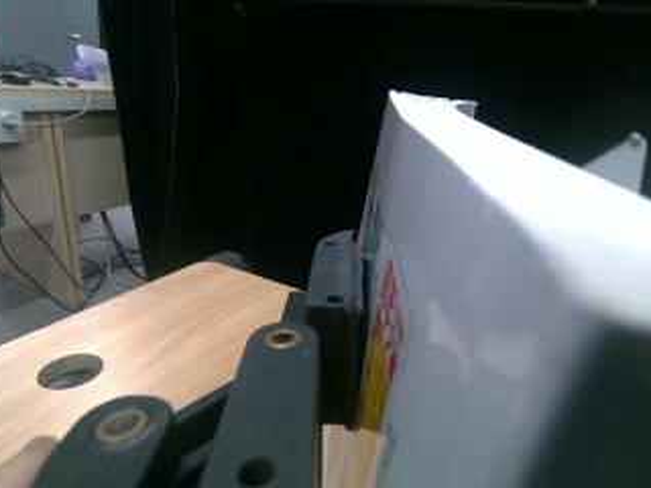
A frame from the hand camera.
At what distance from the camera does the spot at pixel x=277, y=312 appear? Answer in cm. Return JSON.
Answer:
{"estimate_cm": 51.9}
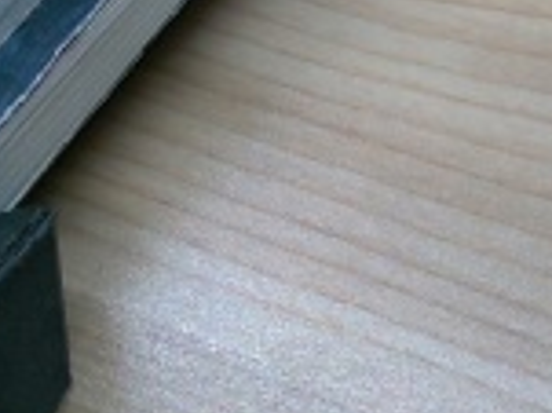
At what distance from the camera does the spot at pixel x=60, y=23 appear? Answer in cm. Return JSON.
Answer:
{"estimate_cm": 9.4}
